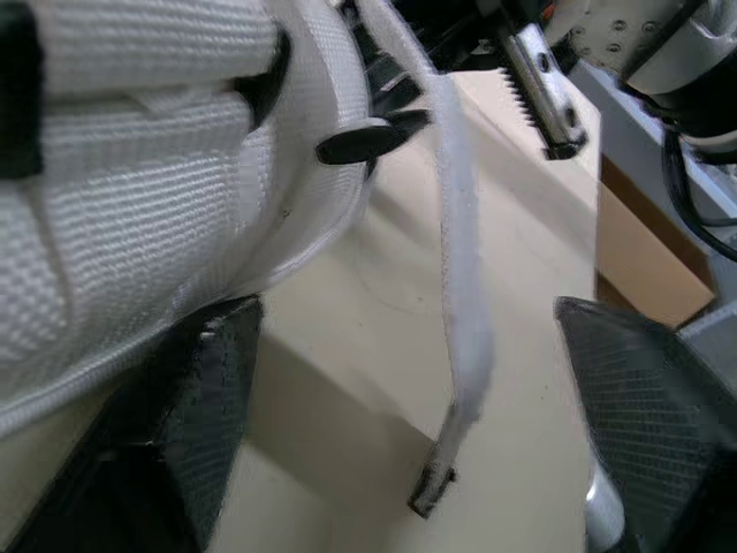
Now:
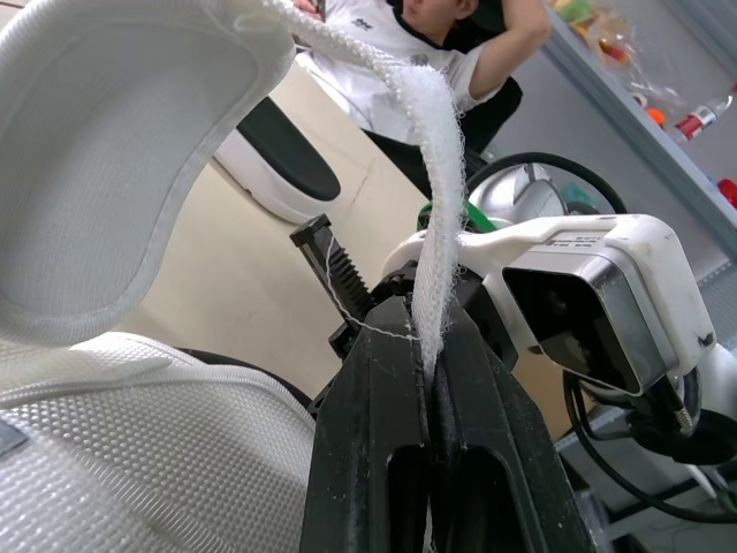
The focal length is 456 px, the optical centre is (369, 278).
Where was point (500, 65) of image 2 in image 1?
out of view
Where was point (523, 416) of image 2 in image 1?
on the gripper
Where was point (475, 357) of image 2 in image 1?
on the gripper
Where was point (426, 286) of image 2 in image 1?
moved
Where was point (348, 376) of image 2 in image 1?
on the gripper
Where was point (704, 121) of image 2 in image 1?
out of view
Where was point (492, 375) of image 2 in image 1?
on the gripper
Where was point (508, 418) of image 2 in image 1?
on the gripper
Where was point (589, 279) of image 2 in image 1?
out of view
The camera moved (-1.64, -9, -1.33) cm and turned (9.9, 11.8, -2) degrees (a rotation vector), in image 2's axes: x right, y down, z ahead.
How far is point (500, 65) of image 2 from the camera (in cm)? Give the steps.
Match in image 1: out of view, so can't triangulate
Depth by eye ≈ 98.5 cm
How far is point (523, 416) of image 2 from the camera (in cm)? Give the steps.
Match in image 1: it moves with the camera, so can't triangulate
Depth by eye ≈ 6.4 cm
